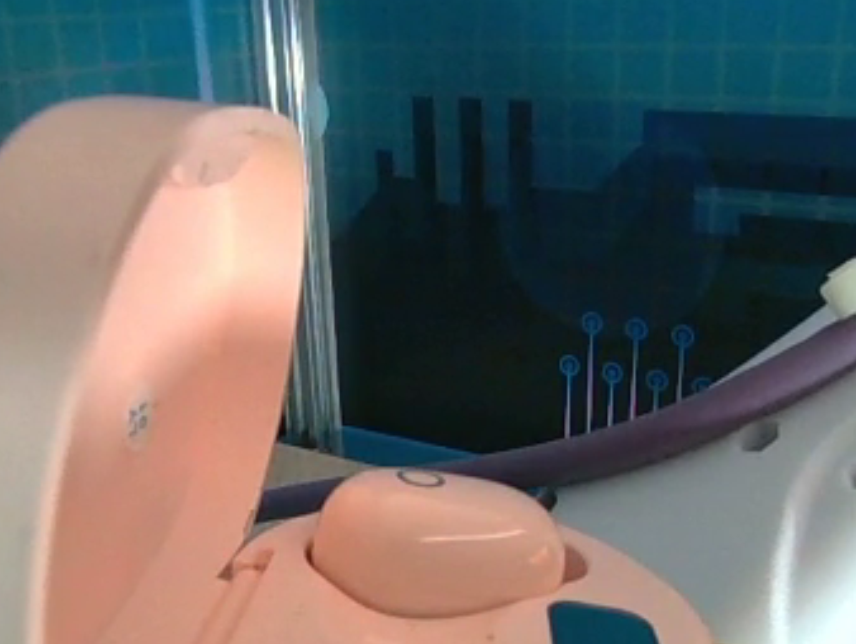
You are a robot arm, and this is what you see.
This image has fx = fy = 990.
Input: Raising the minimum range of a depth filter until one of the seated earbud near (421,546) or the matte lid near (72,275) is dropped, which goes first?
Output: the matte lid
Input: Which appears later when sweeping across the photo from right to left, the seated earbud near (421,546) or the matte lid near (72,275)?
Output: the matte lid
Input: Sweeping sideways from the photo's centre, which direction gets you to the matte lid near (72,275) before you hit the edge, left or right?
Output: left
